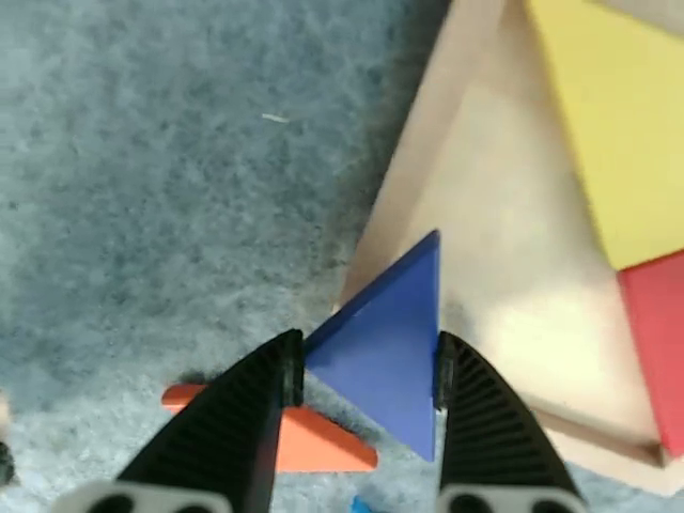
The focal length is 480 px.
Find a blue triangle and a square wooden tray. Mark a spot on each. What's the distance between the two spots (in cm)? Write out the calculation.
Blue triangle: pixel (401, 310), depth ≈ 11.0 cm
Square wooden tray: pixel (412, 187), depth ≈ 11.7 cm
Difference in the image plane ≈ 2.9 cm
Depth difference = 11.7 − 11.0 = 0.7 cm
Total distance = √(difference in the image plane² + depth difference²) = √(2.9² + 0.7²) = 3.0 cm
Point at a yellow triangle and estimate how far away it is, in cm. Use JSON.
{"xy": [620, 140], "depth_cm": 10.6}
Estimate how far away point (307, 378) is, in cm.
15.8
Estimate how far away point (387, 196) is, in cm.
11.9
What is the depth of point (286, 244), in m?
0.14
